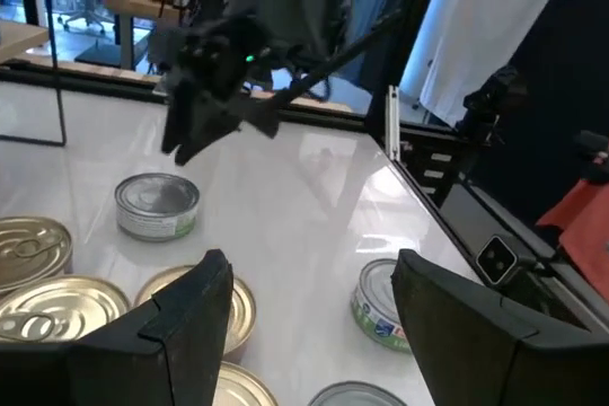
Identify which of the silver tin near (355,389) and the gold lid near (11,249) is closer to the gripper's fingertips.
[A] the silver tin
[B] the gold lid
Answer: A
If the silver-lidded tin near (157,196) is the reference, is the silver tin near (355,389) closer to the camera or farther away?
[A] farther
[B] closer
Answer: B
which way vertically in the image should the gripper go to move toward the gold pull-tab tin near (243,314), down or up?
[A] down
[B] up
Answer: A
